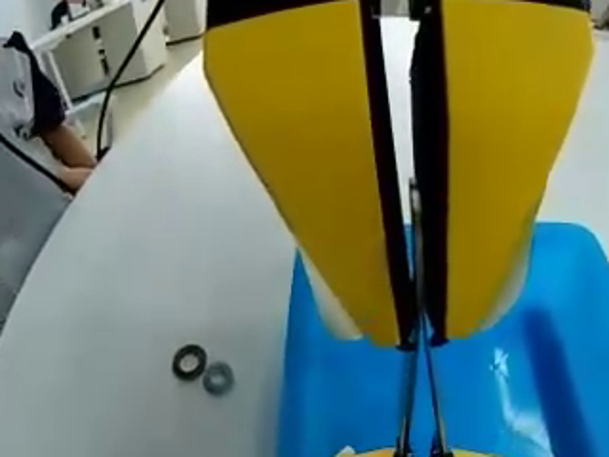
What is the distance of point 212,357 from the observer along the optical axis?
0.609 ft

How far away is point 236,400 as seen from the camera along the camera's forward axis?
167mm

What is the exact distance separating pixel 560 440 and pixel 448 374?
0.185ft

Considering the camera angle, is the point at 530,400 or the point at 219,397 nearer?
the point at 530,400

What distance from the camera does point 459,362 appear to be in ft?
0.512

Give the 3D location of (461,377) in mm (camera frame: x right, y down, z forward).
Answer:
(64, 63, 151)

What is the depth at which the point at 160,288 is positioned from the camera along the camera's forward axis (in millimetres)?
226

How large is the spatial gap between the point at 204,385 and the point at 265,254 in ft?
0.274

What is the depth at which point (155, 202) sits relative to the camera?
0.292m

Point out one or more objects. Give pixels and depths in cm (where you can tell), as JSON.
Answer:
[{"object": "container", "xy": [596, 377], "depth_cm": 11.4}, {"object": "tweezers", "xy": [434, 400]}]

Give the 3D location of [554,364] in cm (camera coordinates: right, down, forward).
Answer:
(10.5, 5.9, 14.2)

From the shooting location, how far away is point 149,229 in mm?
269

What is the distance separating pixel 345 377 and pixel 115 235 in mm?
201

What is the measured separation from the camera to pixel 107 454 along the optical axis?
155 millimetres

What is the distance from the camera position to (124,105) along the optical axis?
2709mm

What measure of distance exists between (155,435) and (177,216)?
0.497 ft

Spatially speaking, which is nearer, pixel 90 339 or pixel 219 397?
pixel 219 397

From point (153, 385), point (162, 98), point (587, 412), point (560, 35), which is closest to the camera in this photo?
point (560, 35)
